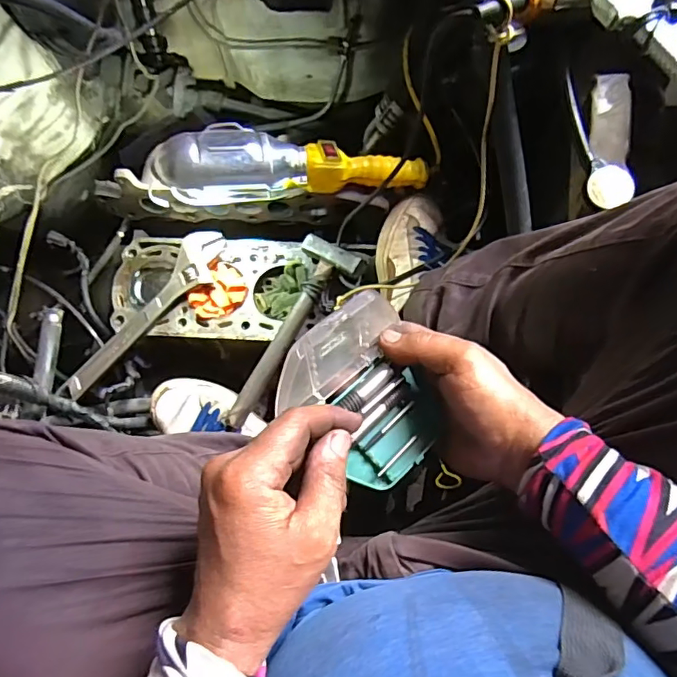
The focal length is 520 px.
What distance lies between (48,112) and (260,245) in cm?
33.9

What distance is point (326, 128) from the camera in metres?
0.894

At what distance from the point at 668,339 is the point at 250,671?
0.284 m

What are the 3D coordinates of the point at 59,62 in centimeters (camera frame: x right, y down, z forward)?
(-36.3, -35.7, 73.5)

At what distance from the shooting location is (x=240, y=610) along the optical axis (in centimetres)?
24.4

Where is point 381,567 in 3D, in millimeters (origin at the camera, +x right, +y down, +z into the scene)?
(28, 152, 335)

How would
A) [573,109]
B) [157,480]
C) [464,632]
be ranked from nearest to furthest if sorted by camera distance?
1. [464,632]
2. [157,480]
3. [573,109]

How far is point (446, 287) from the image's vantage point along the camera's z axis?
1.692ft

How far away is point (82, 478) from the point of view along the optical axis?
34.9cm

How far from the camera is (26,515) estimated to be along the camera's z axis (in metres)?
0.311

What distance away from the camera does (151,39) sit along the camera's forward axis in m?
0.810

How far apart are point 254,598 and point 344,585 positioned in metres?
0.112

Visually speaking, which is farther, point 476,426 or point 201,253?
point 201,253

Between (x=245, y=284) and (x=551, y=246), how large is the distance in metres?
0.404

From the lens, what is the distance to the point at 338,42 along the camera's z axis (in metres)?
0.761

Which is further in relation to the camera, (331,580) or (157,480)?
(157,480)

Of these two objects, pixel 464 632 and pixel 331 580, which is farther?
pixel 331 580

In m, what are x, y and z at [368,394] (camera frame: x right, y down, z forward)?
(0.020, 0.037, 0.339)

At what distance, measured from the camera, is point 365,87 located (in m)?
0.826

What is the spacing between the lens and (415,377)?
36.3 cm

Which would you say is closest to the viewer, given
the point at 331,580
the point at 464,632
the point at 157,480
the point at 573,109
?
the point at 464,632

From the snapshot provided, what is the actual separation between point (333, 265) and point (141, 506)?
402mm

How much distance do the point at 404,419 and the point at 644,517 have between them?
15.1cm
